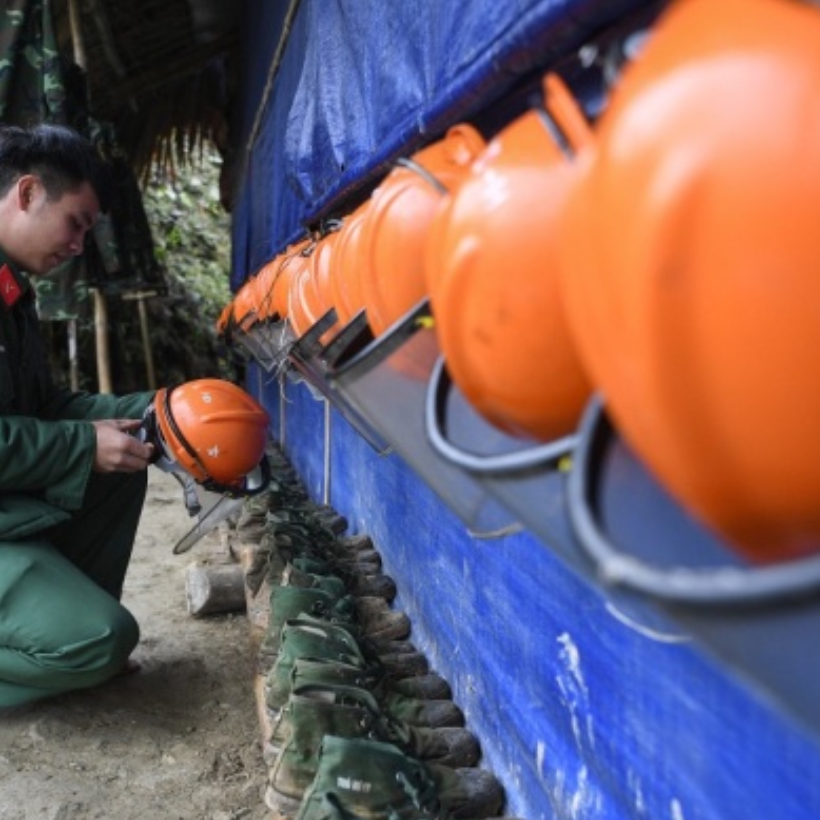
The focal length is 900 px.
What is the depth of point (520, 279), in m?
0.724
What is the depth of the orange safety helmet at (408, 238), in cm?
105.9
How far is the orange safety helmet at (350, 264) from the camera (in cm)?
125.9
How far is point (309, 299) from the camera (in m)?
1.739
